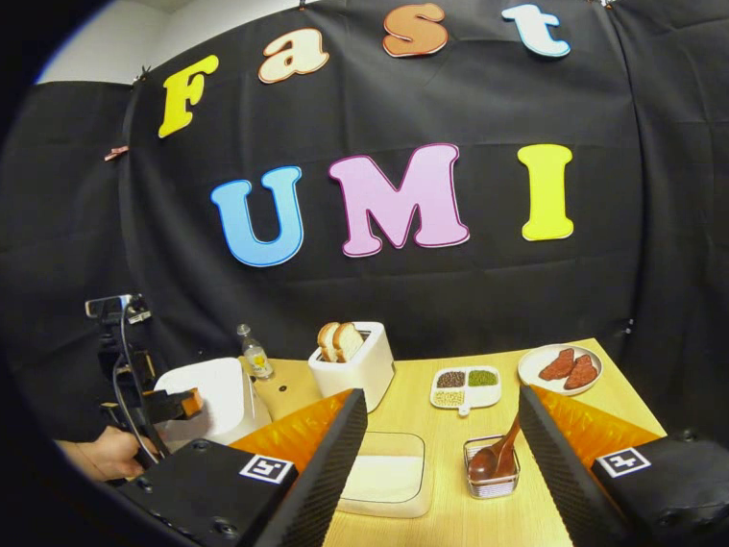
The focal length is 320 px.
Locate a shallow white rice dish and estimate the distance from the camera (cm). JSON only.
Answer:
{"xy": [389, 484], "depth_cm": 40.2}

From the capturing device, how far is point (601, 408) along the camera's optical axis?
1.328 feet

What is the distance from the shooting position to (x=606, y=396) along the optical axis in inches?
16.78

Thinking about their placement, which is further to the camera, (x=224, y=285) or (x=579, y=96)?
(x=224, y=285)

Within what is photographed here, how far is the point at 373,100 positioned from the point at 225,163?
1.631ft

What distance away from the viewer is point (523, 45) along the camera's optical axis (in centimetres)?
59.6

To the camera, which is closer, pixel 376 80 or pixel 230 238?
pixel 376 80

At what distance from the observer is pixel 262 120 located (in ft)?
2.632

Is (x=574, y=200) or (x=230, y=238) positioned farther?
(x=230, y=238)

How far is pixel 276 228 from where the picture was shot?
0.891 meters

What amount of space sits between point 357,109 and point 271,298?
2.255 feet

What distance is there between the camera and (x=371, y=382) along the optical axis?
62.7 cm

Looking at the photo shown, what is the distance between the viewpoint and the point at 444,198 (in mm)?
775

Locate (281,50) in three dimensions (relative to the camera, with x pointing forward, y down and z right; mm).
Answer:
(726, -787, -331)

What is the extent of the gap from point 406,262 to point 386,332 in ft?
0.817

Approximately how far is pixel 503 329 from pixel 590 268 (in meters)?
0.340

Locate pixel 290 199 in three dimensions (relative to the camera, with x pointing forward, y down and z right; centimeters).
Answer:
(85.9, -23.4, -22.1)

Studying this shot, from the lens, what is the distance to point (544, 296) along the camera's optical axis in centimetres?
78.8

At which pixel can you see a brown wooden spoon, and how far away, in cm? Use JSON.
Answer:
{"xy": [493, 464], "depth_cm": 32.8}
